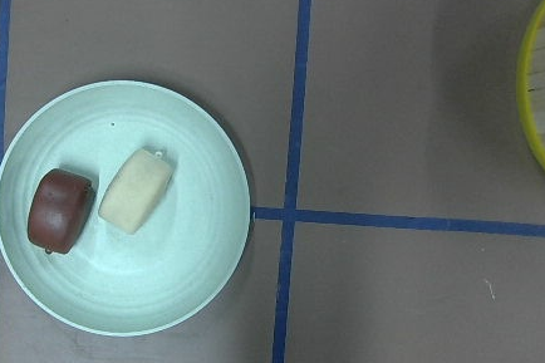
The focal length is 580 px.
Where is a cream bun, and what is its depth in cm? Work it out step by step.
Position in the image: (136, 190)
Edge pixels: (112, 225), (161, 152)
Apparent size = √((161 − 112)² + (225 − 152)²) = 88 px
Actual size ≈ 7.1 cm
Distance from the camera = focal length × actual size ÷ apparent size = 580 × 7.1 ÷ 88 = 46.8 cm
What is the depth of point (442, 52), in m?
0.47
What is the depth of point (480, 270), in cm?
47.8
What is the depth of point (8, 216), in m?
0.46
